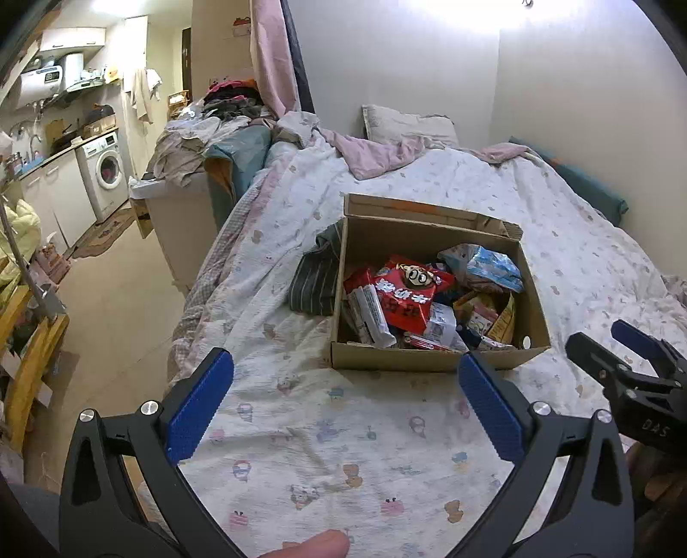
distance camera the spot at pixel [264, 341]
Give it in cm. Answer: 35.6cm
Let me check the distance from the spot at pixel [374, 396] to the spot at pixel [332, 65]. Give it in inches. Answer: 68.2in
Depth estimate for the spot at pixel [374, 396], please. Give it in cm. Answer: 29.4cm
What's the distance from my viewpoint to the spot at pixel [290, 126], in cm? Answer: 79.9cm
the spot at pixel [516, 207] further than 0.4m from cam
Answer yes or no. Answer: yes
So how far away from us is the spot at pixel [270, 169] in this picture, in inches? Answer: 23.5in
